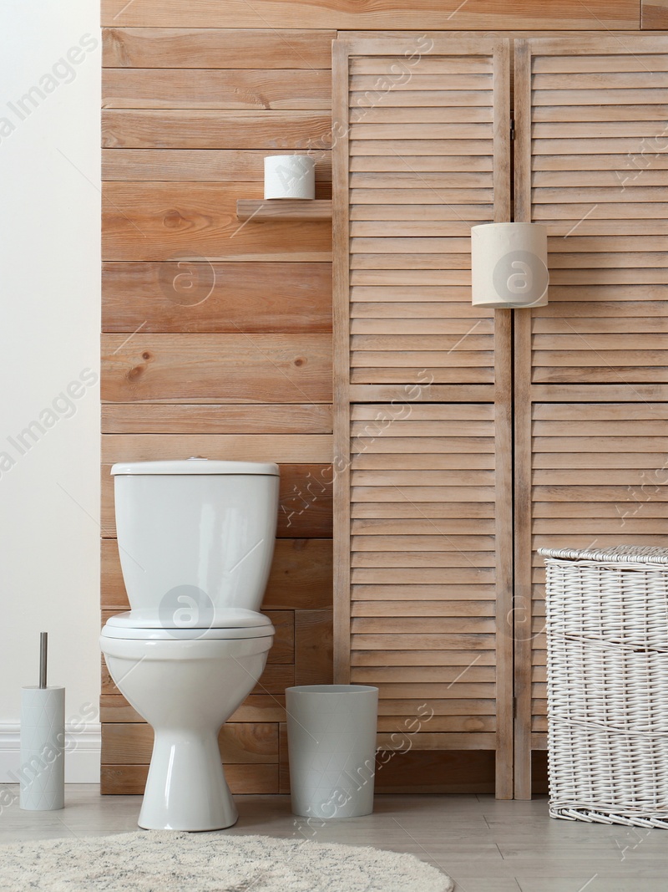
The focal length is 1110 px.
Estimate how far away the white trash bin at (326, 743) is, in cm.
236.9
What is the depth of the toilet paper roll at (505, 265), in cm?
246.1
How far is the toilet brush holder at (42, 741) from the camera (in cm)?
245.1
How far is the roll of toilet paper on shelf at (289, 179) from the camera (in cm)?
256.8
